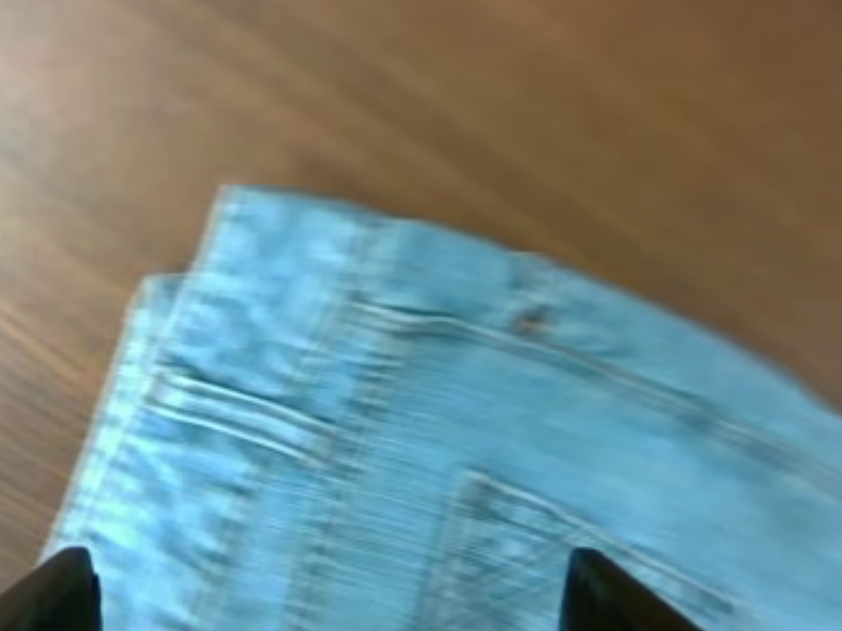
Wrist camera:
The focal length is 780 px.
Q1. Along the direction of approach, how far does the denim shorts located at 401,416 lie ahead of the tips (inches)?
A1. 5.7

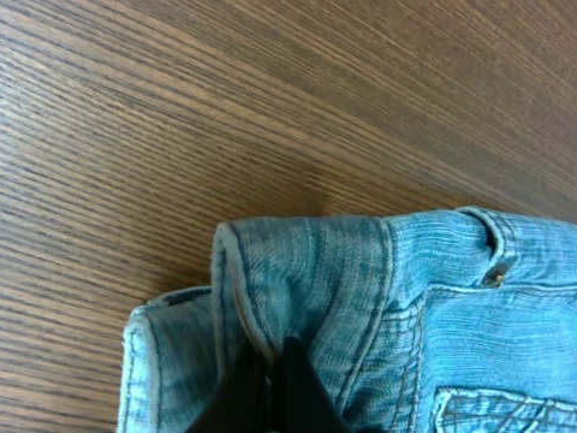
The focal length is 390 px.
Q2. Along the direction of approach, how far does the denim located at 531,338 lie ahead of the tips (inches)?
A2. 2.6

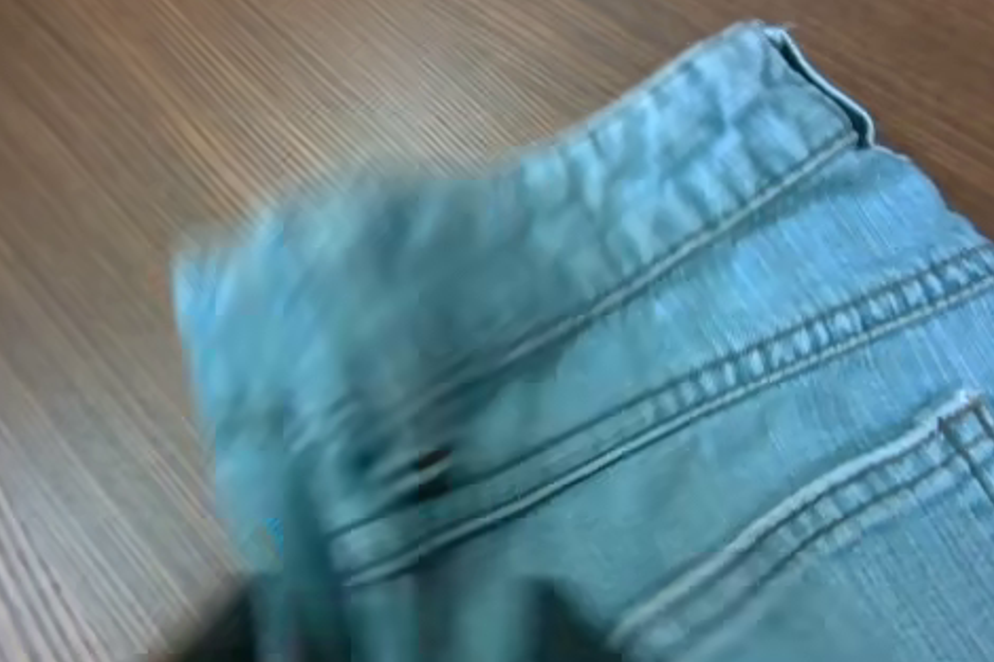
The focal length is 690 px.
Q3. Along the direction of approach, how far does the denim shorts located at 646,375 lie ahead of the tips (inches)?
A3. 4.1

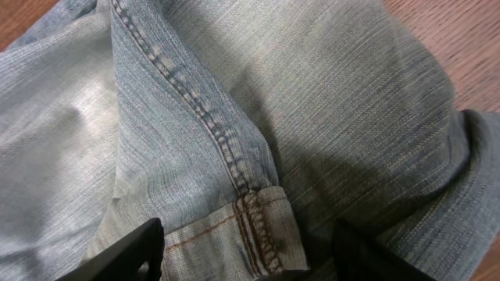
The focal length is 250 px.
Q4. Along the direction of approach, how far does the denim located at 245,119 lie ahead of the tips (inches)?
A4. 1.2

